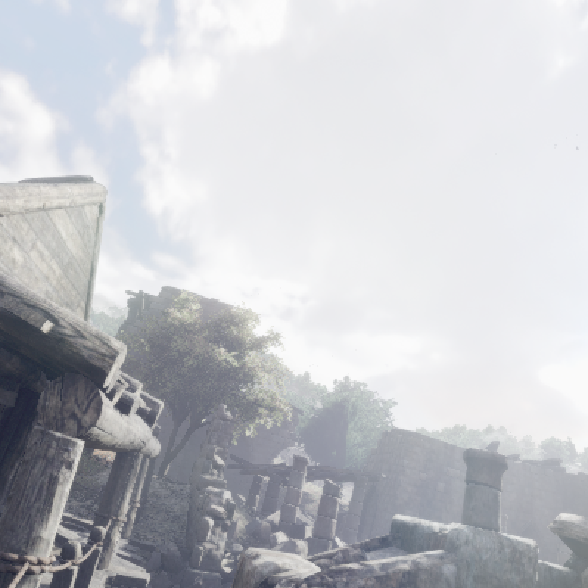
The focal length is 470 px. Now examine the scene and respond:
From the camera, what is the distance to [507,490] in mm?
23935

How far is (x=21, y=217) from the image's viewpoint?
7.49m

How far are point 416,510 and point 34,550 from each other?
2136cm

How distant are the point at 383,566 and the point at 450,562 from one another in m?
0.39

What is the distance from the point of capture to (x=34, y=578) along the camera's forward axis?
13.6ft

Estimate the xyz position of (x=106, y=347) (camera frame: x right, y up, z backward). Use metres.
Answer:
(-1.76, -0.51, -4.82)

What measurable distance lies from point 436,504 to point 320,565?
22196 millimetres

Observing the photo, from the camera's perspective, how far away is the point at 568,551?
67.0 ft

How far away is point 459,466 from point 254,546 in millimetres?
13607

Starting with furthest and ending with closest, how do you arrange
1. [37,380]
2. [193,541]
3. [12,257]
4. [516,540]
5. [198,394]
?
1. [198,394]
2. [193,541]
3. [37,380]
4. [12,257]
5. [516,540]

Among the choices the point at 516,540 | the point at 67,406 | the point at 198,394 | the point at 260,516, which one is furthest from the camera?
the point at 198,394

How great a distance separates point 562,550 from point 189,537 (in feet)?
58.0

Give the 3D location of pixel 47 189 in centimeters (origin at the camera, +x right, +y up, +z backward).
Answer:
(-374, 163, -781)

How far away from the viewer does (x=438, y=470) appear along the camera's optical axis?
23.4m

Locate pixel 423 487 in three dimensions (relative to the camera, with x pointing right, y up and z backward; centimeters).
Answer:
(652, -952, -2290)

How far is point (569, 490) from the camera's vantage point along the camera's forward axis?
24.4m

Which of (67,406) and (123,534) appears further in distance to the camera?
(123,534)

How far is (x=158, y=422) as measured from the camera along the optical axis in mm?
26564

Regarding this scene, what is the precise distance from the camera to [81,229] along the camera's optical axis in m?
9.62

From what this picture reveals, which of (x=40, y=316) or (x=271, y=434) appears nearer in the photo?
(x=40, y=316)

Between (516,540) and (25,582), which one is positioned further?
(25,582)

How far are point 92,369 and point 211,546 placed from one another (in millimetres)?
7528

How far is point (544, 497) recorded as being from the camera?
24.2 meters
